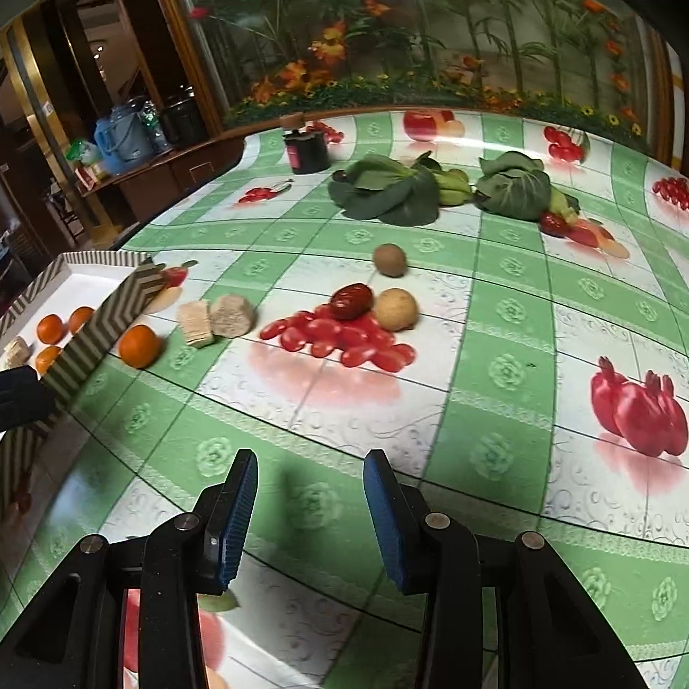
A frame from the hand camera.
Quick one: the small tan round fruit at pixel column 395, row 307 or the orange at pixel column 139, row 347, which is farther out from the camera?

The orange

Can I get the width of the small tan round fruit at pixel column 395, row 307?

2.4 cm

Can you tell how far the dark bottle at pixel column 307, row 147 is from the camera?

35.5 cm

